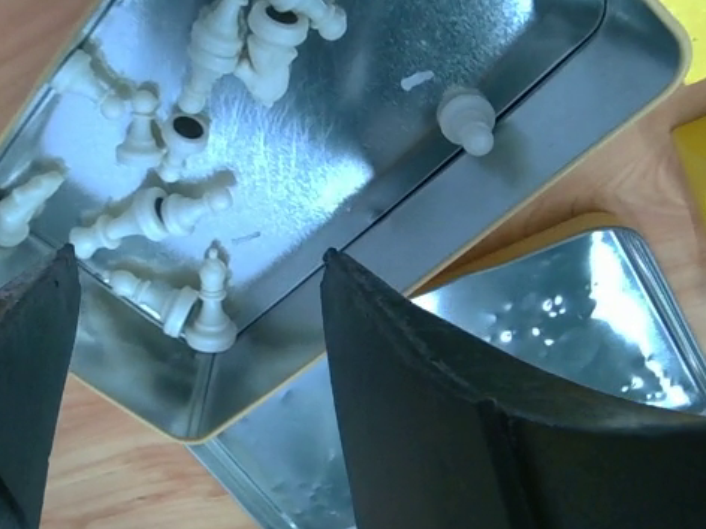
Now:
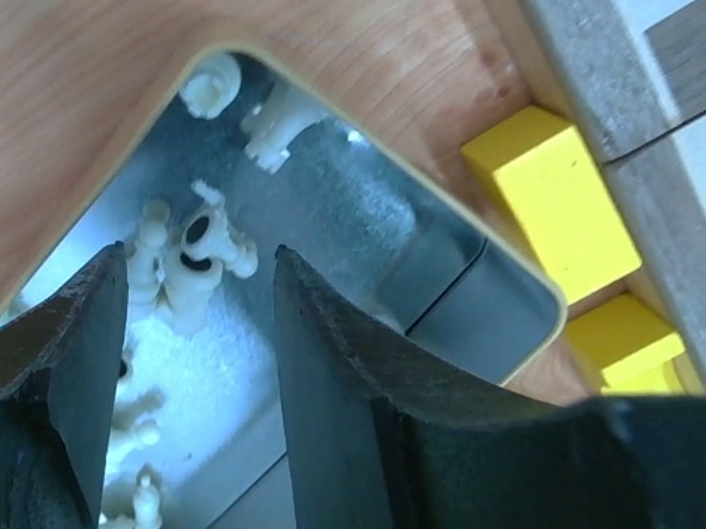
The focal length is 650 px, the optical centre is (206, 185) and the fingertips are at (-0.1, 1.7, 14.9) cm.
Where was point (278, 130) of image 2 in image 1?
out of view
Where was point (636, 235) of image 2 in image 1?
out of view
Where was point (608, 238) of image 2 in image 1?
out of view
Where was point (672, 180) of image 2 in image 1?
out of view
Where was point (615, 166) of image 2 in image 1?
out of view
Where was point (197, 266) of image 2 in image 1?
[282, 18]
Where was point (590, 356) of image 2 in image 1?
[701, 155]
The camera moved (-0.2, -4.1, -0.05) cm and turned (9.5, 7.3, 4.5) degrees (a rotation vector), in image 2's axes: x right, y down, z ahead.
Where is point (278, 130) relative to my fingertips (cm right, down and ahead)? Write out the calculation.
Same point in image 1: out of view, so can't triangulate
Depth by eye ≈ 17.6 cm
Right of the camera = (x - centre x) * depth / focal length = (278 - 206) * 17.6 / 650 = 1.9 cm
Down from the camera = (y - centre y) * depth / focal length = (130 - 185) * 17.6 / 650 = -1.5 cm
Offset = (right, down, depth) - fingertips = (1.9, -1.5, 17.6) - (-0.1, 1.7, 14.9) = (2.0, -3.2, 2.7) cm
Between the fingers? no
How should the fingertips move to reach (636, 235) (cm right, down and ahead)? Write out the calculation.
Same point in image 1: out of view, so can't triangulate
Depth by eye ≈ 17.8 cm
Right of the camera = (x - centre x) * depth / focal length = (636 - 206) * 17.8 / 650 = 11.8 cm
Down from the camera = (y - centre y) * depth / focal length = (235 - 185) * 17.8 / 650 = 1.4 cm
Offset = (right, down, depth) - fingertips = (11.8, 1.4, 17.8) - (-0.1, 1.7, 14.9) = (11.9, -0.3, 2.9) cm
Between the fingers? no
